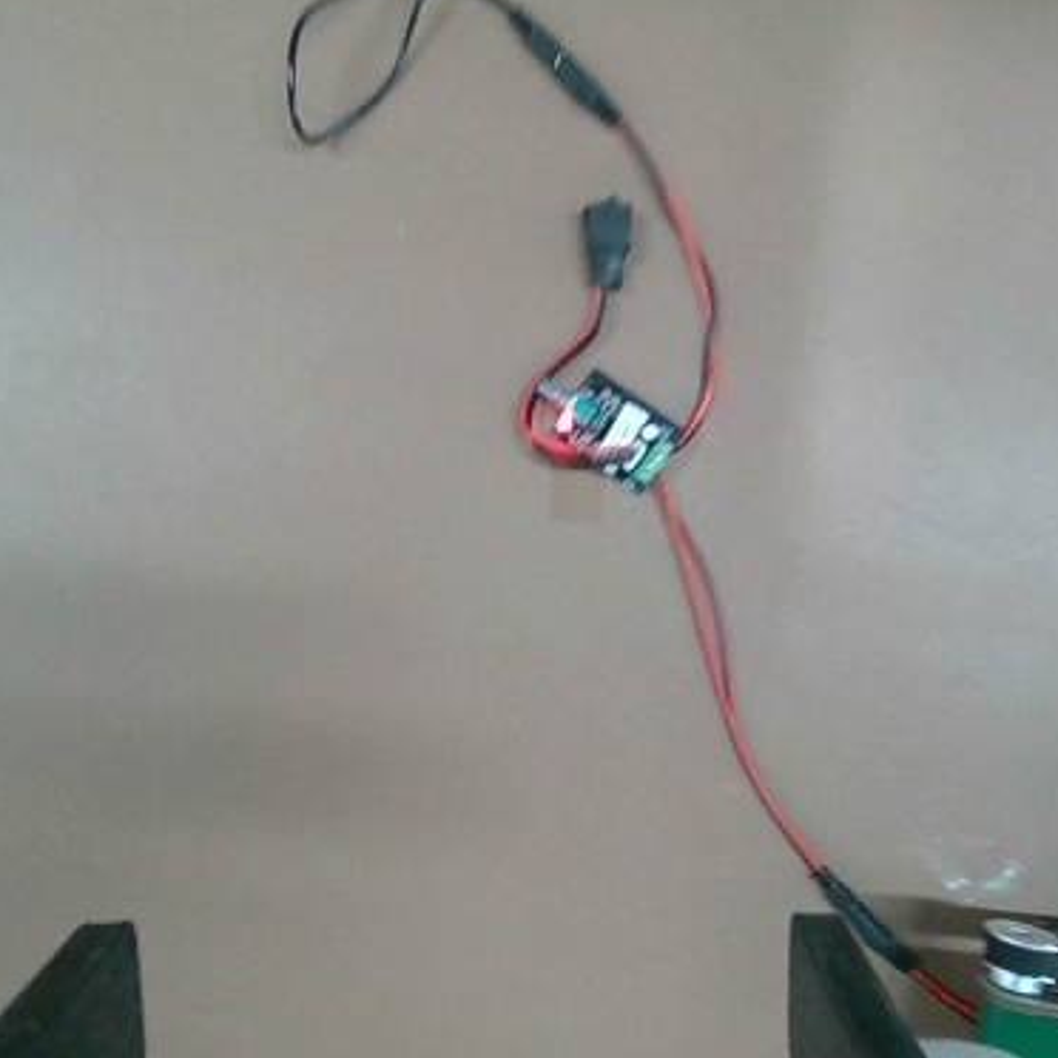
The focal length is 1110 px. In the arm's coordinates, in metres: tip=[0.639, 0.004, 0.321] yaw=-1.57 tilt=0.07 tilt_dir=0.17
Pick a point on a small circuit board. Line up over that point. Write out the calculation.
Small circuit board: pixel (629, 442)
Where the gripper would land: (529, 654)
Offset right in the picture ≈ 0.046 m
Offset up in the picture ≈ 0.093 m
Picture right, in the arm's axes = (cos(yaw), sin(yaw)) = (cos(-1.57), sin(-1.57)) = (0.001, -1.000)
Picture up, in the arm's axes = (-sin(yaw), cos(yaw)) = (1.000, 0.001)
Move = offset right × picture right + offset up × picture up = 0.046 × (0.001, -1.000) + 0.093 × (1.000, 0.001) = (0.093, -0.046) m
Target = tip + move = (0.639, 0.004) + (0.093, -0.046) = (0.732, -0.042) m
Length of the move = √(0.093² + (-0.046)²) = 0.104 m
Lined up already (within 0.02 m)? 0.104 ≥ 0.02, so no
